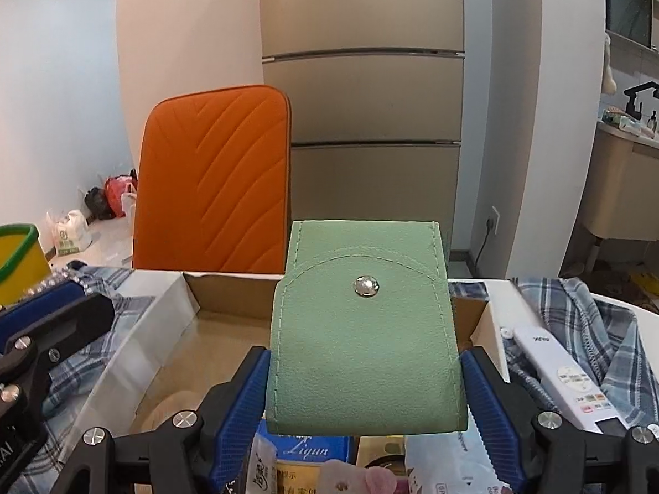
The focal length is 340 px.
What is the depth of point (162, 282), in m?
0.317
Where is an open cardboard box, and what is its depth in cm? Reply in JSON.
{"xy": [213, 288], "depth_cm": 25.3}
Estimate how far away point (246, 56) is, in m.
1.145
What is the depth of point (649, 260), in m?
1.546
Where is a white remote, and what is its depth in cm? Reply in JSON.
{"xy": [561, 377], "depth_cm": 19.1}
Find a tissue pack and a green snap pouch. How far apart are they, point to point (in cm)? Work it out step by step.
Tissue pack: at (456, 482), depth ~ 11.2 cm
Green snap pouch: at (363, 332), depth ~ 12.3 cm
Offset across the image ~ 7.2 cm
Depth offset = 12.3 - 11.2 = 1.1 cm
Total distance = sqrt(offset across the image**2 + depth offset**2) = sqrt(7.2**2 + 1.1**2) = 7.3 cm
